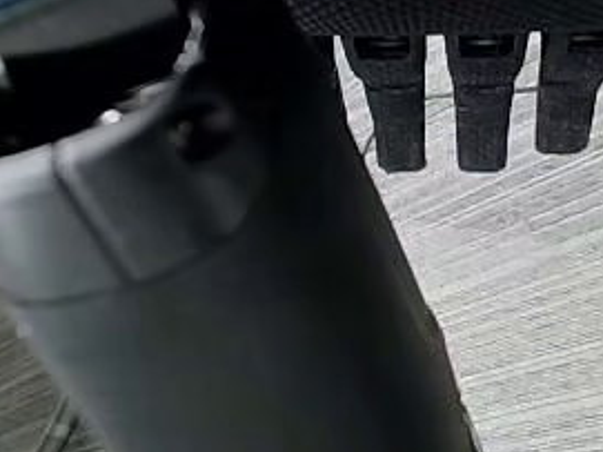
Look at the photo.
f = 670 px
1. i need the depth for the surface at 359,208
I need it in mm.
63
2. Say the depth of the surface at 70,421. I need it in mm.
1251
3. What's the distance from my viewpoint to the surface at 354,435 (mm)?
64
